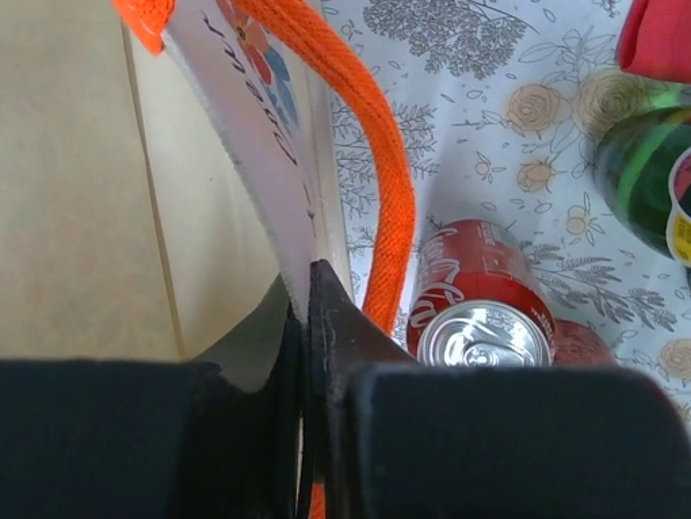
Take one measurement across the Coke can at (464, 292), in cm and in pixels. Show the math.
Real size ≈ 5.3 cm
Edge pixels: (415, 292), (538, 292)
Size in the image = 538 - 415 = 123 px
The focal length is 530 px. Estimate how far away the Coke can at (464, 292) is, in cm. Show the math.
Distance from the camera = focal length * real size / size in the image = 530 * 5.3 / 123 = 22.8 cm
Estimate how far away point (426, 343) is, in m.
0.229
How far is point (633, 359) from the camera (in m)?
0.321
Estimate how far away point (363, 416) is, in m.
0.033
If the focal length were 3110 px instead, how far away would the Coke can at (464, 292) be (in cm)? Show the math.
Distance from the camera = focal length * real size / size in the image = 3110 * 5.3 / 123 = 134.0 cm
